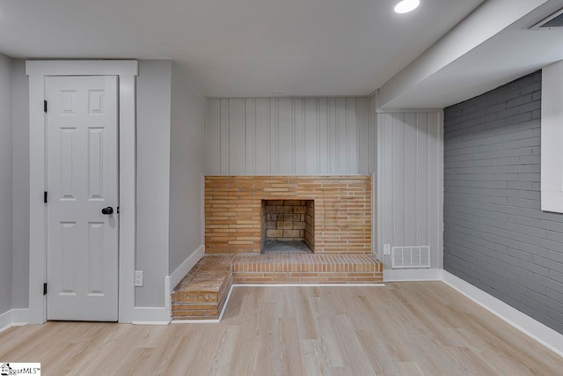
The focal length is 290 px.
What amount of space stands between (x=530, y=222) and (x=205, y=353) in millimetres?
2774

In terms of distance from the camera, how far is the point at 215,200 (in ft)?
12.7

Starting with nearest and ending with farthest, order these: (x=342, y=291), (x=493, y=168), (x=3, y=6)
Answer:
1. (x=3, y=6)
2. (x=493, y=168)
3. (x=342, y=291)

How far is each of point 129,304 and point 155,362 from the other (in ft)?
2.35

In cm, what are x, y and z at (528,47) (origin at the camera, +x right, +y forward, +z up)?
(156, 181, 89)

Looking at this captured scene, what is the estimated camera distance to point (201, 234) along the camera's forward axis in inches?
148

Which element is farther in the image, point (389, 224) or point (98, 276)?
point (389, 224)

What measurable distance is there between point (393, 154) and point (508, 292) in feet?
5.93

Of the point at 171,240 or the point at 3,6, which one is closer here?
the point at 3,6

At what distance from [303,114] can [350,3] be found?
2133mm

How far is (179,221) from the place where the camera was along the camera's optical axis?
2.84m

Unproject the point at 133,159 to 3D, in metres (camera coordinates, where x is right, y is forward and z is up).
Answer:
(-1.29, 2.50, 0.25)

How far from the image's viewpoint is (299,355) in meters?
2.06

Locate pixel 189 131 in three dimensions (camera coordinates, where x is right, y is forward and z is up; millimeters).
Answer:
(-1003, 3123, 614)

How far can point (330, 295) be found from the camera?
3.12 meters

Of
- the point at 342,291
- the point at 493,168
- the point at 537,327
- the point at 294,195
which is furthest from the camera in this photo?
the point at 294,195

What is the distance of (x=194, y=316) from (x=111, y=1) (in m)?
2.43

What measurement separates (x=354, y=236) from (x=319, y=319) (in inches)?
58.7

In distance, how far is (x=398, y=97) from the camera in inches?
119

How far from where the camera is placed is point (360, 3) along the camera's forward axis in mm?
1736

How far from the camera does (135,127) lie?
2.51m

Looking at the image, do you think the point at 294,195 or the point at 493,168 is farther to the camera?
the point at 294,195

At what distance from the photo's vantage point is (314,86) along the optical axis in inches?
132
